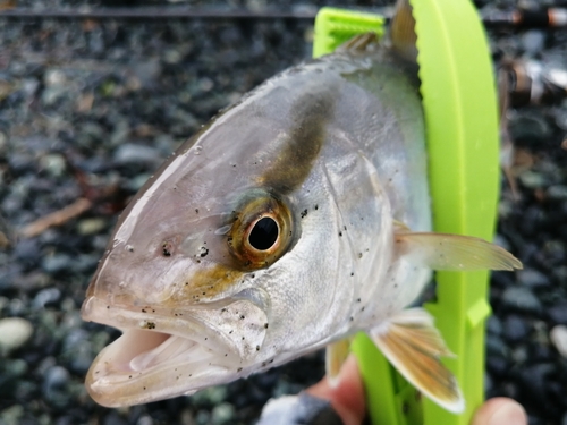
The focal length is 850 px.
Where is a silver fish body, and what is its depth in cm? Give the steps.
Position in the image: (267, 232)
Edges: (93, 396), (416, 96)
Span in pixels = √((416 - 93)² + (396 - 96)²) = 441 px
Real span ≈ 13.0 cm
Depth = focal length × real span / span in pixels = 850 × 13.0 / 441 = 25.1 cm
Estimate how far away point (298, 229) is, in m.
0.251
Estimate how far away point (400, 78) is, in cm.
31.4
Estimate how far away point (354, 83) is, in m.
0.295
